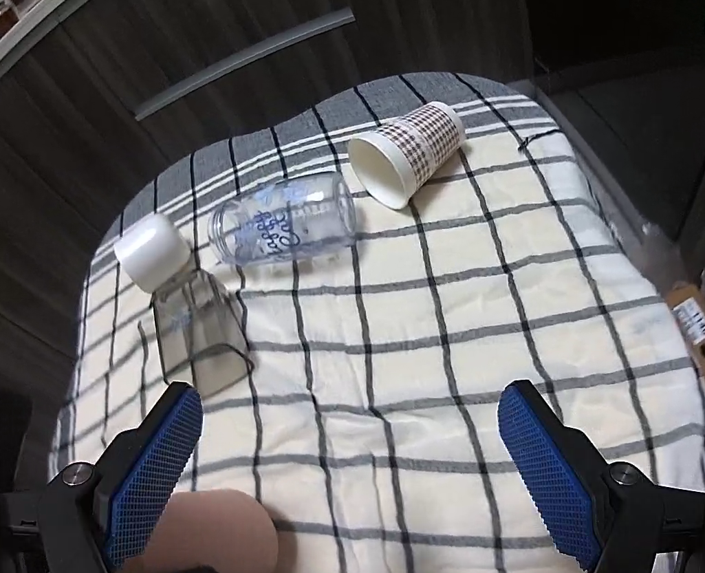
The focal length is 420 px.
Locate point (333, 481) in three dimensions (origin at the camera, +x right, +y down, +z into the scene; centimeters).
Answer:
(-1.3, 13.5, 27.3)

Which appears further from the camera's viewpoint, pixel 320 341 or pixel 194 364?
pixel 194 364

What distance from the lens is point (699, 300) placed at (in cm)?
44.1

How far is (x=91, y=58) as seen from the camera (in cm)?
75.2

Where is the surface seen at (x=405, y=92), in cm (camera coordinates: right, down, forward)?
(6.4, -23.3, 47.1)

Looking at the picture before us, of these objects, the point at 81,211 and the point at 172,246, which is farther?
the point at 81,211

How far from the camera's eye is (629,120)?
606 millimetres

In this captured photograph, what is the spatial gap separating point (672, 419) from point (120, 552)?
300 mm

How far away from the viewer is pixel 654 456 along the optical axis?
0.21 meters

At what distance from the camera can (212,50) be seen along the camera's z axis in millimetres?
825

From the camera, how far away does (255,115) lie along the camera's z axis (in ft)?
3.27

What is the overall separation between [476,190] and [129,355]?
1.256 ft

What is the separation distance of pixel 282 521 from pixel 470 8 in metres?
1.03

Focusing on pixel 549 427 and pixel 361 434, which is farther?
pixel 361 434

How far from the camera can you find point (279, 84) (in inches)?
36.66

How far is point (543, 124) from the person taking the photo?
377mm

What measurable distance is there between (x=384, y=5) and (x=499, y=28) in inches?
11.70

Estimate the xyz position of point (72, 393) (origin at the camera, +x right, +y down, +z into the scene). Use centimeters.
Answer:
(-32.3, 12.6, 40.3)

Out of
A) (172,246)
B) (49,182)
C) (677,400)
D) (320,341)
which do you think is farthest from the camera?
(49,182)

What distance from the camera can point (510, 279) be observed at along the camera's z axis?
1.016ft

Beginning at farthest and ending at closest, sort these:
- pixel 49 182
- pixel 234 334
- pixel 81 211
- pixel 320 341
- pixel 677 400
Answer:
1. pixel 81 211
2. pixel 49 182
3. pixel 234 334
4. pixel 320 341
5. pixel 677 400

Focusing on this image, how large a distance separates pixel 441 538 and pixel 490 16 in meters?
1.04

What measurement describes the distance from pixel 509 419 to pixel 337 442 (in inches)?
7.96
